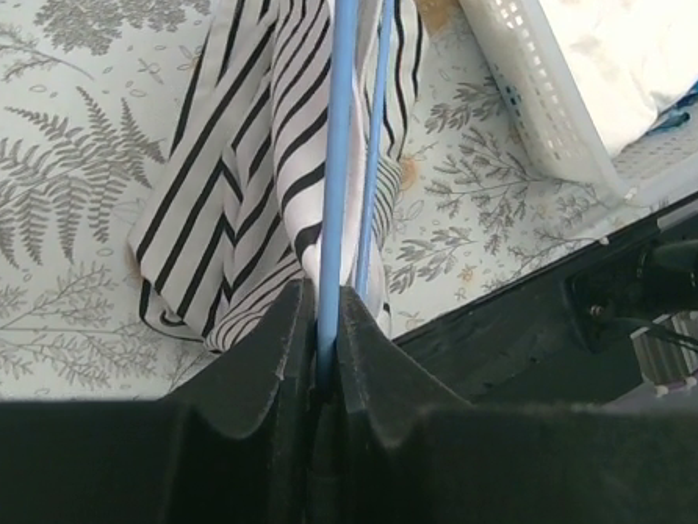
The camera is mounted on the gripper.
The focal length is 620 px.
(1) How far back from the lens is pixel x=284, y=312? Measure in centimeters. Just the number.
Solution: 12.0
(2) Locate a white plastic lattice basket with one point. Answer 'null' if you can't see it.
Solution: x=528, y=78
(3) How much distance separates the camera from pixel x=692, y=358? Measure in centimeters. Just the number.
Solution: 59.0
